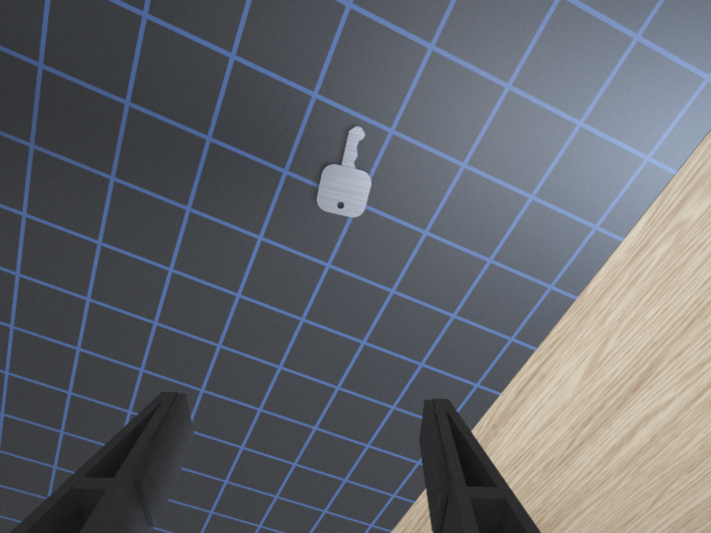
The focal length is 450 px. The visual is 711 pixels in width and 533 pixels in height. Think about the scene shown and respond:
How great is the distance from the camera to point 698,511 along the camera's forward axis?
1.487 meters

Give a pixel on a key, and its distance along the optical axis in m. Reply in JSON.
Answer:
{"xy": [346, 182], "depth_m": 0.233}

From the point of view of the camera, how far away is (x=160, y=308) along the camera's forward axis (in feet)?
0.900

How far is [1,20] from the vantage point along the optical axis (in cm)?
20.4

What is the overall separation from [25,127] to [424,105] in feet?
0.661

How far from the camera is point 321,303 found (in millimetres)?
270

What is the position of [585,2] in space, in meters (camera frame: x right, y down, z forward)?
(0.101, -0.116, 0.197)

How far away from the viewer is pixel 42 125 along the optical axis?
0.226 meters

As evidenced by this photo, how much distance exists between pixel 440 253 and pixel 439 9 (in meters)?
0.121

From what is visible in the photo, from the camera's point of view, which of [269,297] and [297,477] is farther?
[297,477]

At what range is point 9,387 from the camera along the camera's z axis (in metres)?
0.306

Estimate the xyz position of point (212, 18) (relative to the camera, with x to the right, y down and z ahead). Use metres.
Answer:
(-0.065, -0.113, 0.202)

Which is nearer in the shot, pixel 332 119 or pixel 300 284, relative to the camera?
pixel 332 119

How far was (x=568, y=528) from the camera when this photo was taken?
1.542 meters

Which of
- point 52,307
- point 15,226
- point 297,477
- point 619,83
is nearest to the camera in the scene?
point 619,83

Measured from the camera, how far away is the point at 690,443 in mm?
1345

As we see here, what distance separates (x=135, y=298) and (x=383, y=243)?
154 mm

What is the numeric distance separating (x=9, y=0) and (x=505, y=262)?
0.898ft
